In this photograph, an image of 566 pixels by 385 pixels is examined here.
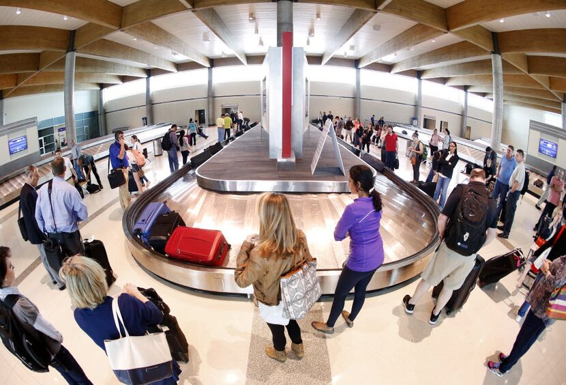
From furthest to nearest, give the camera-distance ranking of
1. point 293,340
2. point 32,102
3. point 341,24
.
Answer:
point 32,102
point 341,24
point 293,340

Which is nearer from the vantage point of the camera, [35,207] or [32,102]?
[35,207]

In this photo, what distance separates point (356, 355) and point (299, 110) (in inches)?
296

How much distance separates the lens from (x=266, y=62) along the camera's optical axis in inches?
403

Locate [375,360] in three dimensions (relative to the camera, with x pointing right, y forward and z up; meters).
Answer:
(0.93, 3.12, -1.69)

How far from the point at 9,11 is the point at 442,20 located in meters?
16.2

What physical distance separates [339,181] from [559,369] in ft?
14.2

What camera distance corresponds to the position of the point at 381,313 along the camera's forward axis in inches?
149

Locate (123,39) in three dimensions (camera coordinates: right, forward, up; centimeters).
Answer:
(-947, 1831, 902)

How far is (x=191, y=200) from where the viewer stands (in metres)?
6.63

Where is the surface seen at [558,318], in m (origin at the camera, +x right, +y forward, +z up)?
(2.15, 2.41, -0.98)

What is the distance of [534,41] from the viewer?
1321 centimetres

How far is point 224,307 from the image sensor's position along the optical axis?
3904mm

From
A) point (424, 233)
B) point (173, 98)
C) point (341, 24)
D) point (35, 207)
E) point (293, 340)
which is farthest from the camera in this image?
point (173, 98)

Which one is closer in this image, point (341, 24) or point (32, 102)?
point (341, 24)

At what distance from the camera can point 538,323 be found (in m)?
2.66

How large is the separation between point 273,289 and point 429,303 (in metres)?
2.62

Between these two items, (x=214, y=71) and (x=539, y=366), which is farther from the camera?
(x=214, y=71)

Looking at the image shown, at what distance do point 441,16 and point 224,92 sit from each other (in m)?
23.4

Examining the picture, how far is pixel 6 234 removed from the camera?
628 cm

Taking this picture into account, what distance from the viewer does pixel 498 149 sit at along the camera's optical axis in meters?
15.9

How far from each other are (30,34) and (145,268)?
14480 mm

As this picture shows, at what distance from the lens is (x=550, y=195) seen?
565 cm
